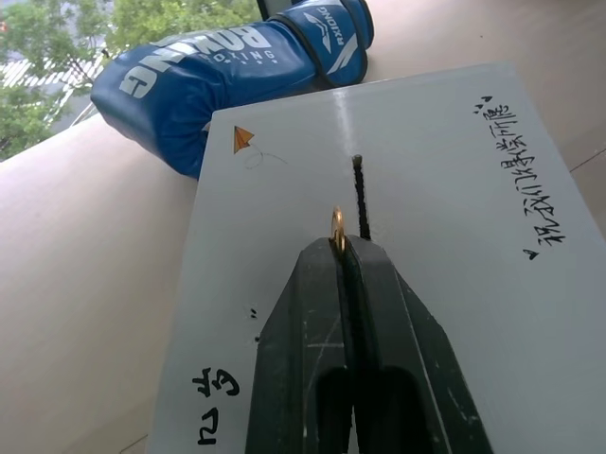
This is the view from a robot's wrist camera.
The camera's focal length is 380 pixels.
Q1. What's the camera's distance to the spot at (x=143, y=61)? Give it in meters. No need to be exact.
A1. 0.28 meters

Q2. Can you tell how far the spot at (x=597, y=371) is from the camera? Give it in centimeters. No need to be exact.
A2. 9 centimeters

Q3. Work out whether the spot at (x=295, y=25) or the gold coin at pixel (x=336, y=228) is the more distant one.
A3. the spot at (x=295, y=25)

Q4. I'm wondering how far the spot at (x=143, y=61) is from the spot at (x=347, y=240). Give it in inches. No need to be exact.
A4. 10 inches

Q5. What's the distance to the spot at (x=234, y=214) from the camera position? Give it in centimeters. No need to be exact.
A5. 13 centimeters

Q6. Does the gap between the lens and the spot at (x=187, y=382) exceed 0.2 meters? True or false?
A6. false

